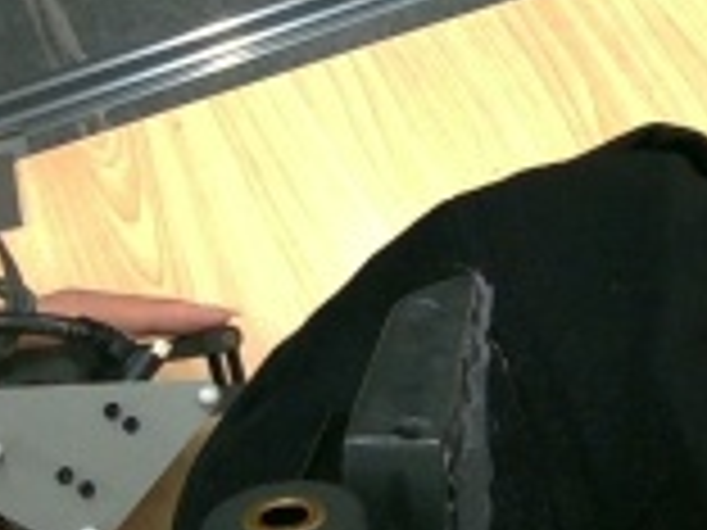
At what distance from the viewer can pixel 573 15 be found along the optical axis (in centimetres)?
53.7

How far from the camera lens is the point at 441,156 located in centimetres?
49.1

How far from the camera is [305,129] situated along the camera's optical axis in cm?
50.9

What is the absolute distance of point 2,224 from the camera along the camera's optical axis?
1.625 feet

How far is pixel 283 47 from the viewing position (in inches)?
55.34

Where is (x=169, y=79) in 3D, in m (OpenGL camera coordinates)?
(-0.234, 0.246, -1.388)

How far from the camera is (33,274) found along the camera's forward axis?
0.477 metres

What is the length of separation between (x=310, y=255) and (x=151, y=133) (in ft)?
0.366

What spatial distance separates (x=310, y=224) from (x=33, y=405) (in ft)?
0.697

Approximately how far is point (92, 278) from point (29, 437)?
0.646ft

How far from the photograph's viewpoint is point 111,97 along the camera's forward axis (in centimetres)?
137.7

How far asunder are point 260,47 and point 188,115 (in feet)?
3.002

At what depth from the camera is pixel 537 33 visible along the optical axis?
532 millimetres

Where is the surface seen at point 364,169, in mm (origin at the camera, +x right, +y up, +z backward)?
(8, 46, -491)
